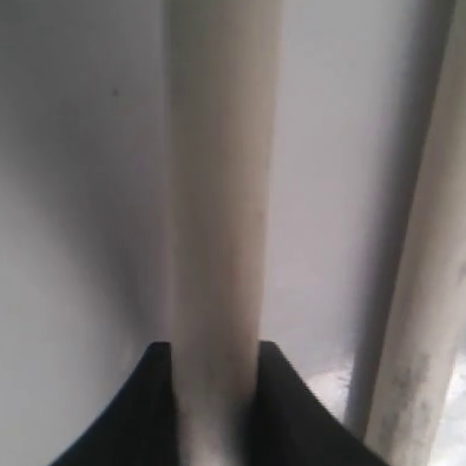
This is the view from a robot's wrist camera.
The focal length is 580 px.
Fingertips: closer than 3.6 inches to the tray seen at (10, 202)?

yes

